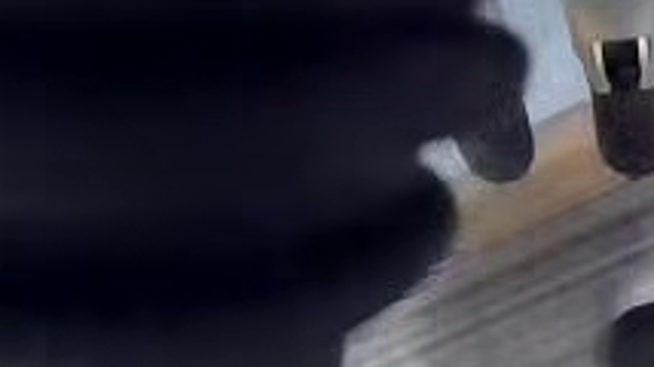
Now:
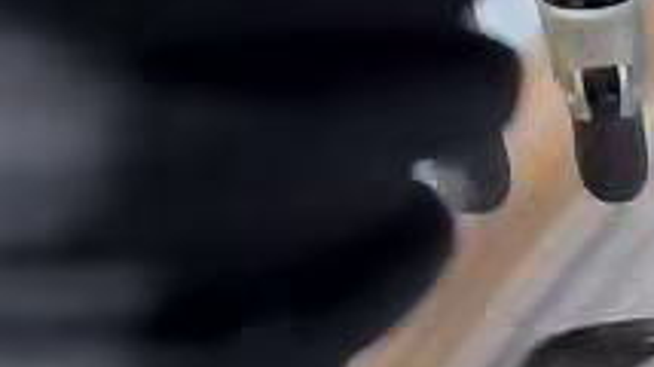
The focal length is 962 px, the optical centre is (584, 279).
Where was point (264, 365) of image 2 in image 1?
on the gripper
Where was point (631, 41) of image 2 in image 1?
moved
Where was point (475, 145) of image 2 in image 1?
on the gripper
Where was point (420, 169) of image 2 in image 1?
on the gripper
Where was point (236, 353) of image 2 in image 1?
on the gripper
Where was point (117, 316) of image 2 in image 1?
on the gripper
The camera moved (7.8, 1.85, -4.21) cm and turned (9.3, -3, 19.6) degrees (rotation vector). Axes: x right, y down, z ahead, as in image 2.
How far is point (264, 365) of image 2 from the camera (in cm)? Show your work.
In image 1: it moves with the camera, so can't triangulate
Estimated depth ≈ 6.9 cm
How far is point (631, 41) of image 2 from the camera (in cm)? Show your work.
In image 1: it moved, so can't triangulate
Estimated depth ≈ 14.9 cm
